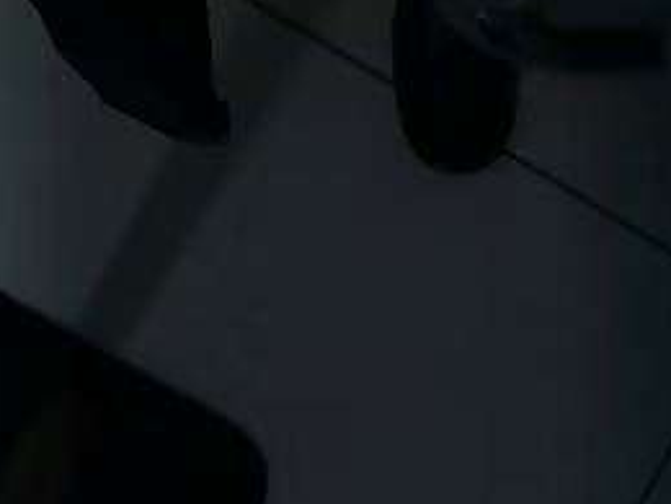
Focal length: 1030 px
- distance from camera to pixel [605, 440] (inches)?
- Around 24.4in.
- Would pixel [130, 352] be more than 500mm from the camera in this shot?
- Yes.
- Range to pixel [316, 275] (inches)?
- Around 24.5in.
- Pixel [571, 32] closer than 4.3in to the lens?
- No.
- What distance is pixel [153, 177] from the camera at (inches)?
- Around 24.6in.
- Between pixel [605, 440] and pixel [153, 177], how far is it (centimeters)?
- Around 31.7cm.
